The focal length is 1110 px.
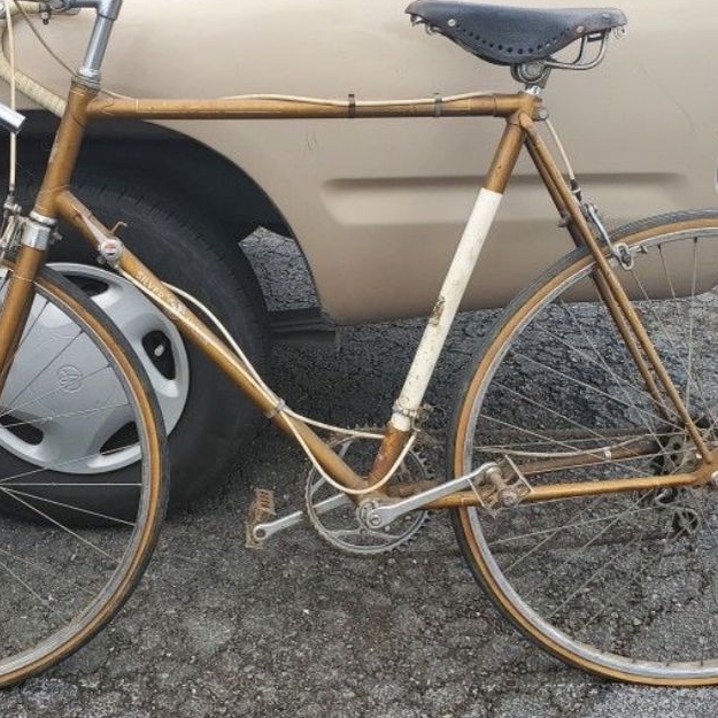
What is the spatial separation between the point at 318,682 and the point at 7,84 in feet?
4.65

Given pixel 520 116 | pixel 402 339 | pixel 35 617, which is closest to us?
pixel 520 116

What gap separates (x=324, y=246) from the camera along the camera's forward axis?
247 cm

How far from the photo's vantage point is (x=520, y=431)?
8.46 feet

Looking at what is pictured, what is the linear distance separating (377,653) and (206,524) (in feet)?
2.04

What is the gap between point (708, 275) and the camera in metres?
2.55

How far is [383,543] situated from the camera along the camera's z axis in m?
2.70

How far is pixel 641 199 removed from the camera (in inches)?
97.9

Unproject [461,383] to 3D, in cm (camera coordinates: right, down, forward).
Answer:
(21, 5, 225)

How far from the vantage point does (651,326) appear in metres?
2.78

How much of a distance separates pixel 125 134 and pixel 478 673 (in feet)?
4.61

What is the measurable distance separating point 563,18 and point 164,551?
5.15 feet

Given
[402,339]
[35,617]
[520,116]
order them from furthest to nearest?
1. [402,339]
2. [35,617]
3. [520,116]

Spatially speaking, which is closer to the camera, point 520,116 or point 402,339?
point 520,116

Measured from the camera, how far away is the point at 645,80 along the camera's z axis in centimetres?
237

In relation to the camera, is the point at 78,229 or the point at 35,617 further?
the point at 35,617

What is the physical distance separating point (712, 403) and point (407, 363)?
1.09 m

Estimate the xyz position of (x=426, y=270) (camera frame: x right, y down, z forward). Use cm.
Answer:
(15, -20, 252)

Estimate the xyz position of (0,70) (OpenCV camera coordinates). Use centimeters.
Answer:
(-70, -56, 212)

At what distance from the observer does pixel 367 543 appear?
9.37 ft

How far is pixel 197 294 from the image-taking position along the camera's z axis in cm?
254

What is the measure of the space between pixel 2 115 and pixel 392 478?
1070mm
